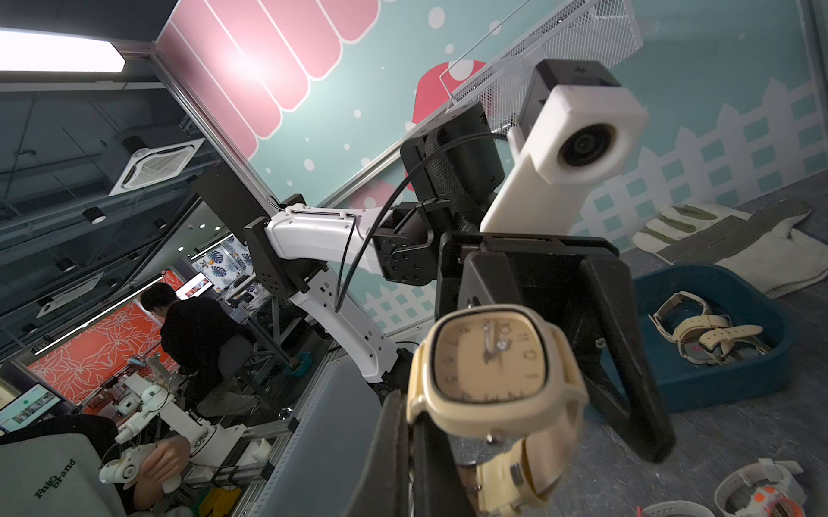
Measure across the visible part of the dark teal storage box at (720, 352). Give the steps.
Physical span ≈ 17.1 cm
Opposite edges: (703, 264), (730, 401)
Span in the image = √((730 − 703)² + (401 − 264)²) = 140 px
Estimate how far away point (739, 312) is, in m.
0.365
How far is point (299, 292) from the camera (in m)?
0.436
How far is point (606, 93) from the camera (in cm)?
11.1
